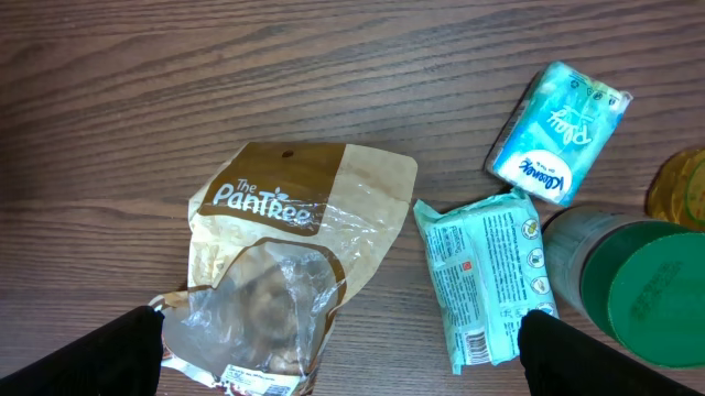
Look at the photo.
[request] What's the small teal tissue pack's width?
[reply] 0.055m
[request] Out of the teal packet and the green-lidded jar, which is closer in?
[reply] The green-lidded jar
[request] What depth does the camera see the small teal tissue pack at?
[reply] 0.210m
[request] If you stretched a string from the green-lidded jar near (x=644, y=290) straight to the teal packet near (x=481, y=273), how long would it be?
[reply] 0.082m
